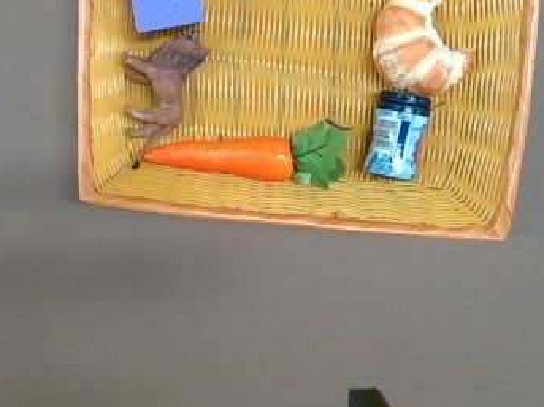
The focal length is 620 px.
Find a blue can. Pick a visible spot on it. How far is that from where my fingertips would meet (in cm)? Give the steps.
Where the fingertips would meet: at (170, 399), depth ~ 16.4 cm
Blue can: at (403, 111), depth ~ 55.5 cm
Forward = object depth - fingertip depth = 55.5 - 16.4 = 39.1 cm
Right of the fingertips ~ 18.5 cm
Down from the fingertips ~ -11.9 cm
Distance = sqrt(forward**2 + right**2 + down**2) = sqrt(39.1**2 + 18.5**2 + (-11.9)**2) = 44.9 cm
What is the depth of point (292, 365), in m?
0.633
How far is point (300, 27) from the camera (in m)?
0.587
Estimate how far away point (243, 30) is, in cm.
58.8
